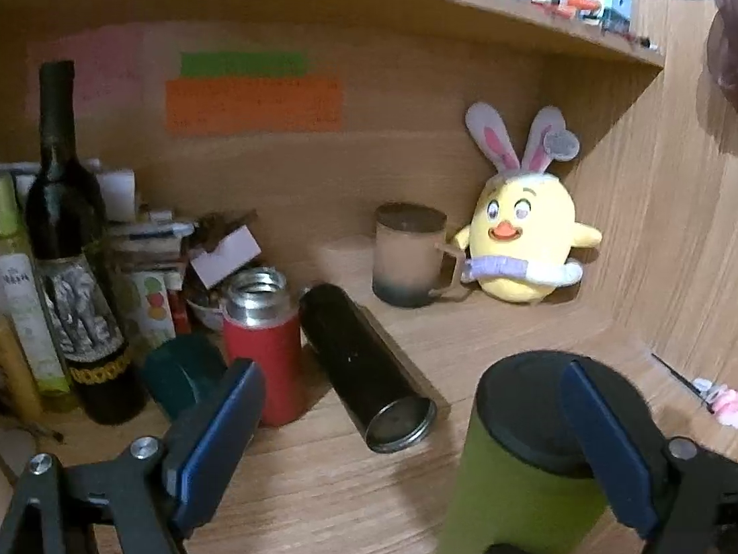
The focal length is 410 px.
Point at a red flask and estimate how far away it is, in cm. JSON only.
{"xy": [262, 349], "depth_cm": 28.1}
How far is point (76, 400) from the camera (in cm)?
27.2
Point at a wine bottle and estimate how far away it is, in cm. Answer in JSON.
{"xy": [70, 247], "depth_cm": 21.5}
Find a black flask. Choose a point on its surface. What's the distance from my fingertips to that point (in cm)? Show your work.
Where the fingertips would meet: at (411, 363), depth ≈ 13.1 cm
Black flask: at (366, 375), depth ≈ 31.7 cm
Forward = object depth - fingertip depth = 31.7 - 13.1 = 18.6 cm
Right of the fingertips ≈ -3.6 cm
Down from the fingertips ≈ 6.1 cm
Total distance = √(forward² + right² + down²) = √(18.6² + (-3.6)² + 6.1²) = 19.9 cm
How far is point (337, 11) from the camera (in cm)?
33.9
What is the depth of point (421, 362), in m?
0.433
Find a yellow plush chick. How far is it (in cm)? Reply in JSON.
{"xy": [521, 240], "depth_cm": 51.2}
